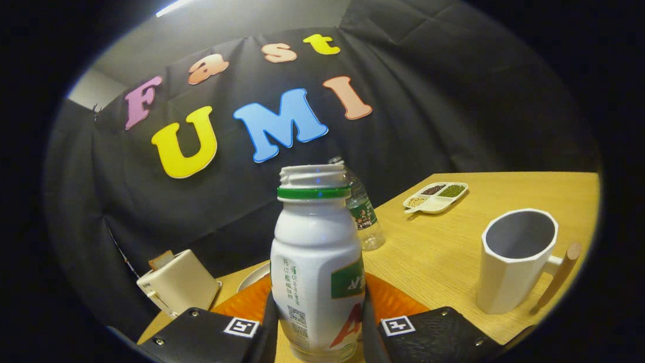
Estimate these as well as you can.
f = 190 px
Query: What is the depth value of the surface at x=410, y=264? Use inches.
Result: The camera is 11.3 inches from the surface at x=410, y=264.
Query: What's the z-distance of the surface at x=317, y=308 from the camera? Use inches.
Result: Maybe 3.1 inches.
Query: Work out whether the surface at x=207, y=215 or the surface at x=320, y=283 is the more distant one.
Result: Farther: the surface at x=207, y=215
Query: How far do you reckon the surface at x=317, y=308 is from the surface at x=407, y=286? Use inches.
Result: Around 9.4 inches, point to point.
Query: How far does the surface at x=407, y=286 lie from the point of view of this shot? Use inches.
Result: 9.3 inches or so.
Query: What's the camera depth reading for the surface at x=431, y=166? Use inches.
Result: 37.3 inches from the camera.
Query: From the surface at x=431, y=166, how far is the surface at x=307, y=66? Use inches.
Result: roughly 36.5 inches
